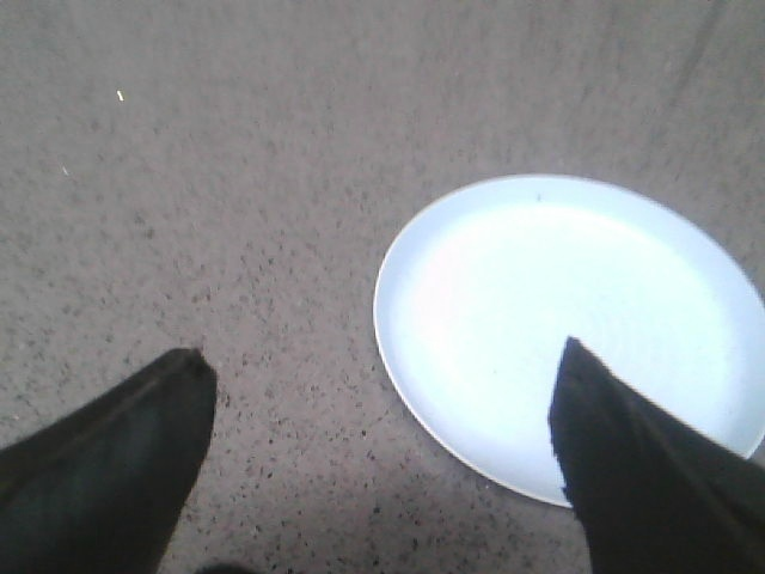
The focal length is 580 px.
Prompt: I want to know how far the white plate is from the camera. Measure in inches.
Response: 12.1 inches.

